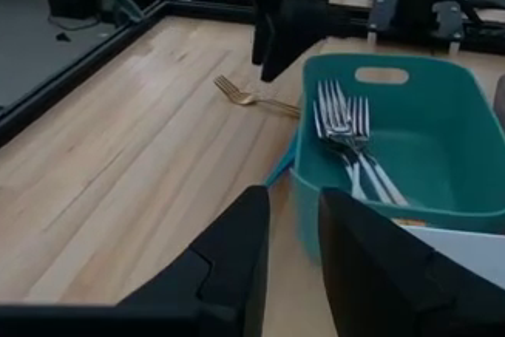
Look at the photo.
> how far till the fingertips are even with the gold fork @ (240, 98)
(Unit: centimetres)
The gold fork @ (240, 98): 43.3 centimetres.
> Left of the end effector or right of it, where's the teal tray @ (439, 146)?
Hmm, right.
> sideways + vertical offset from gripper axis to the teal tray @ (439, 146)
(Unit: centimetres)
To line the gripper up with the teal tray @ (439, 146) in its own frame, it should move 15.8 centimetres to the right and 11.6 centimetres down.
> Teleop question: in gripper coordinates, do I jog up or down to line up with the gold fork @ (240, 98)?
To aim directly at the gold fork @ (240, 98), the end effector must shift, in its own frame, down.
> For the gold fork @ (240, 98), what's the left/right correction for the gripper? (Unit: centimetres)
2.8 centimetres to the left to line up with the gold fork @ (240, 98).
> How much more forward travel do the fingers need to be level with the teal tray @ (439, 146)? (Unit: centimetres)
The teal tray @ (439, 146) is 32.9 centimetres ahead.
